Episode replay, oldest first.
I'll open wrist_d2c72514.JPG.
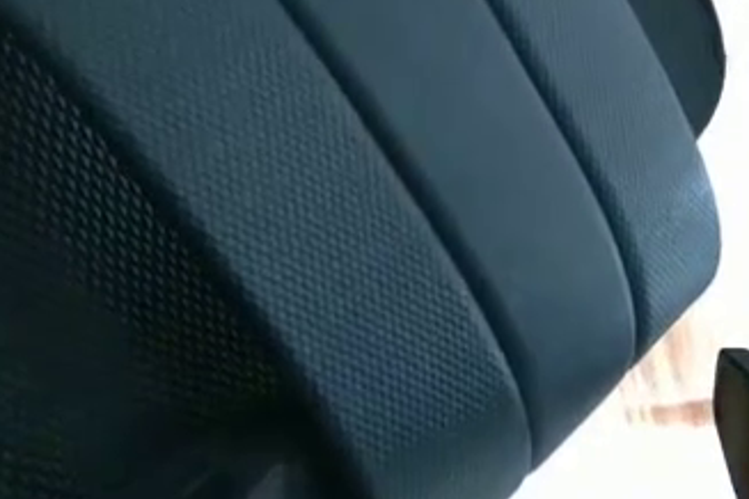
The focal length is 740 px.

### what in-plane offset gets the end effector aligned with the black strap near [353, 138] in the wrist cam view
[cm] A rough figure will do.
Left: 2 cm, then up: 4 cm.

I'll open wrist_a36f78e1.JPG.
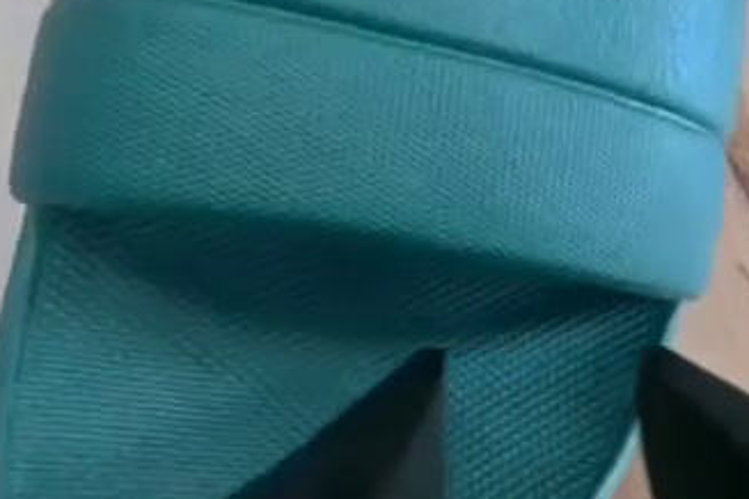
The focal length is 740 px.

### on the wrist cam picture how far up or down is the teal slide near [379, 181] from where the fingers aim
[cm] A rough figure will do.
Up: 3 cm.

